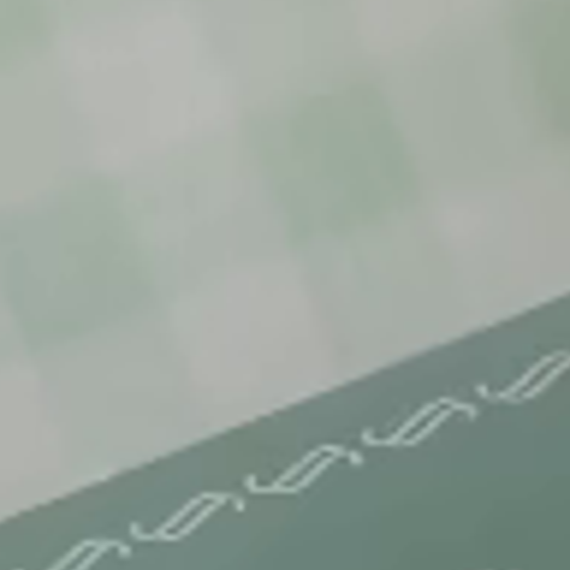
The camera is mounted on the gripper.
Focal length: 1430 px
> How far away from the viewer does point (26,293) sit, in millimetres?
379
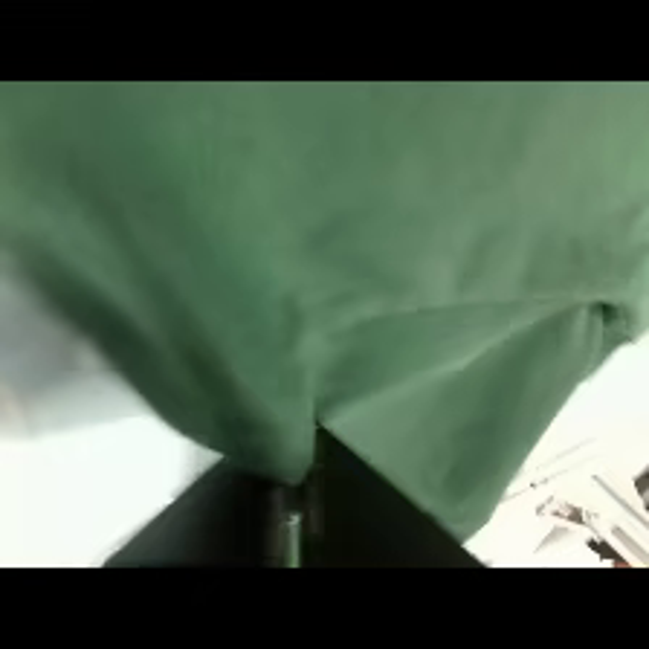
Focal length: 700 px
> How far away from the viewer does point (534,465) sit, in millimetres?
373
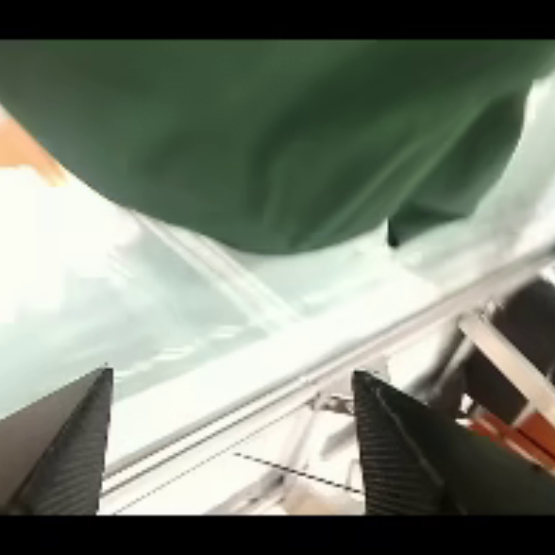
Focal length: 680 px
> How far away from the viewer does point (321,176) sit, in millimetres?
318
